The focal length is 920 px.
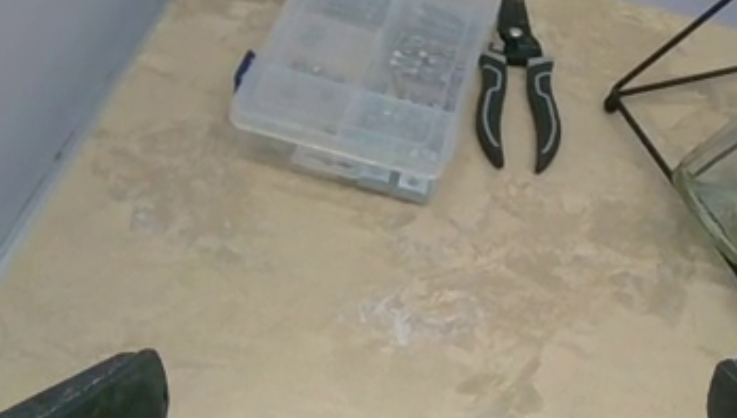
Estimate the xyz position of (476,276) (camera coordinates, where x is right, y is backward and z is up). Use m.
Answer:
(0.067, -0.555, -0.041)

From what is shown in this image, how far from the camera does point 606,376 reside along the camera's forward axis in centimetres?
52.0

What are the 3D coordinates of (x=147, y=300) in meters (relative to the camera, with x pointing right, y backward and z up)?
(-0.122, -0.533, -0.052)

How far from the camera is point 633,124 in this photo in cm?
62.1

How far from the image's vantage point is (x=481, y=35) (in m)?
0.634

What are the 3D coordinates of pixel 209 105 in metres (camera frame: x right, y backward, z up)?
(-0.103, -0.624, 0.068)

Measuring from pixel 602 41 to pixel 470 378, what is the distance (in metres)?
0.314

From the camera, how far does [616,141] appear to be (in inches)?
24.86

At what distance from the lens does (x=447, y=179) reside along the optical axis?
1.972 ft

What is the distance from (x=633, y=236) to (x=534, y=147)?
9.3cm

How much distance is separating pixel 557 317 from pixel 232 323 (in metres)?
0.189

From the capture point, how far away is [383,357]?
51.8 centimetres

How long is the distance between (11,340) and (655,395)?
1.169 ft

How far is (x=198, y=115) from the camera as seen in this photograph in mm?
618

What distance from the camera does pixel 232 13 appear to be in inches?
26.76

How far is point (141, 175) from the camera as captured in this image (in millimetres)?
585

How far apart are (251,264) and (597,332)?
0.209 m
